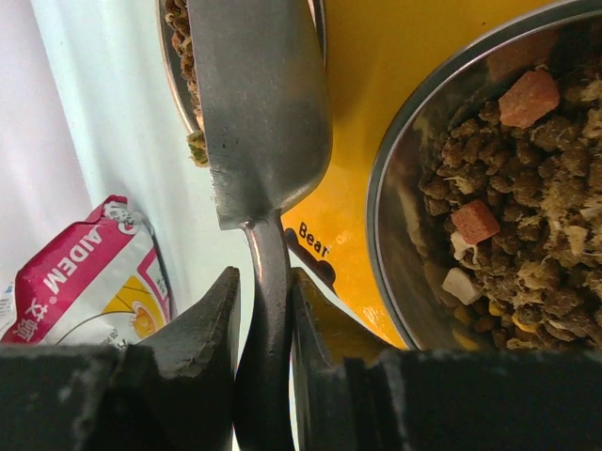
Let me know the depth of the grey metal scoop at (259, 104). [centimeters] Reply in plain English. -> 11 centimetres.
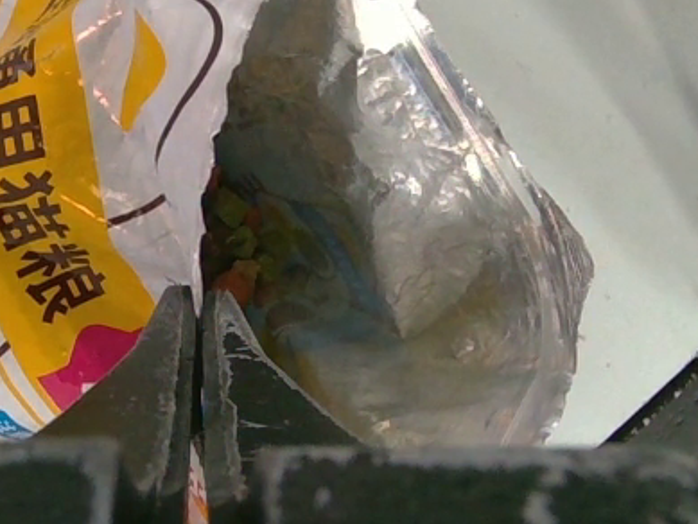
Let me know the depth of the point at (587, 169). [centimeters] Reply in plain English. -> 56 centimetres.
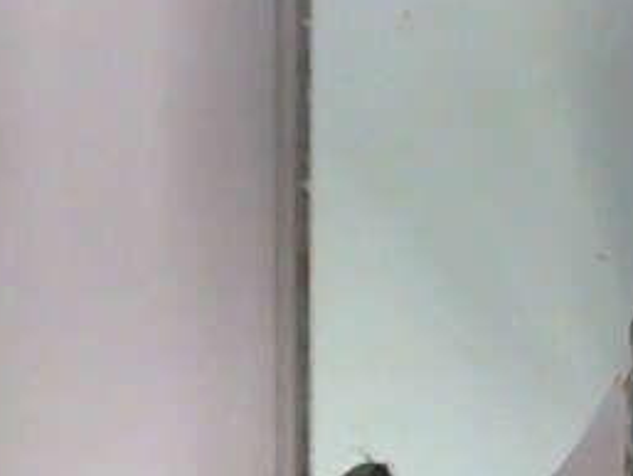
Let me know the depth of the point at (222, 403). [centimeters] Reply in plain English. -> 53 centimetres.
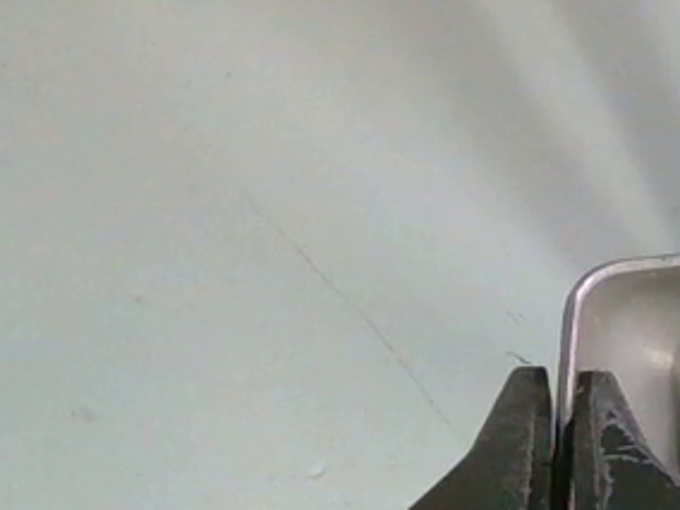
Let me know the depth of the point at (338, 46). [centimeters] Reply in plain English. -> 50 centimetres.
